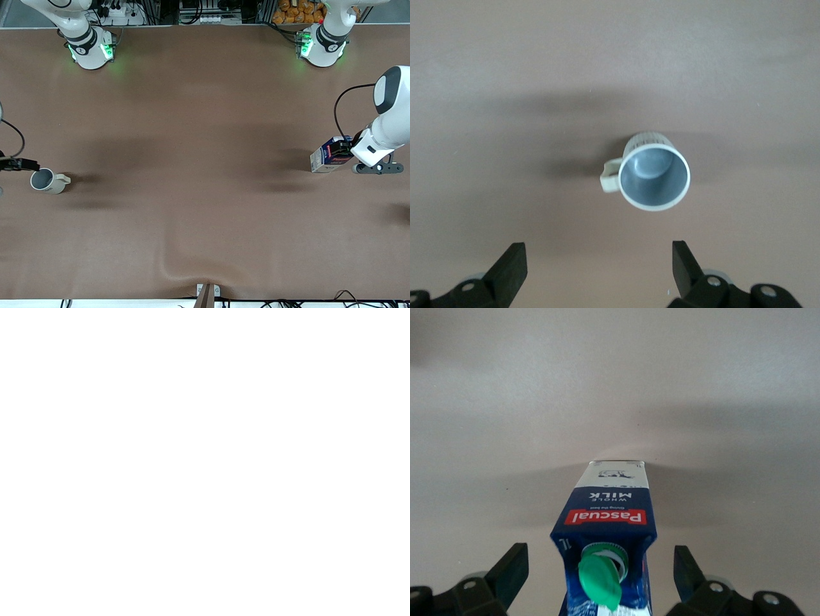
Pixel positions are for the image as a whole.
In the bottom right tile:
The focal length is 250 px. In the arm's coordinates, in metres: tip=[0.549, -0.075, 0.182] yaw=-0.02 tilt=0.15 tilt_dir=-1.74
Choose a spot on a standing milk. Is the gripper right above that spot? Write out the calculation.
Standing milk: pixel (605, 554)
Spot straight below the gripper: (601, 558)
Gap right in the picture ≈ 0.004 m
Gap up in the picture ≈ 0.010 m
Picture right, in the arm's axes = (cos(yaw), sin(yaw)) = (cos(-0.02), sin(-0.02)) = (1.000, -0.020)
Picture up, in the arm's axes = (-sin(yaw), cos(yaw)) = (0.020, 1.000)
Move = gap right × picture right + gap up × picture up = 0.004 × (1.000, -0.020) + 0.010 × (0.020, 1.000) = (0.004, 0.010) m
New position = tip + move = (0.549, -0.075) + (0.004, 0.010) = (0.553, -0.065) m
Distance to move = √(0.004² + 0.010²) = 0.011 m
Lined up (within 0.02 m)? 0.011 < 0.02, so yes
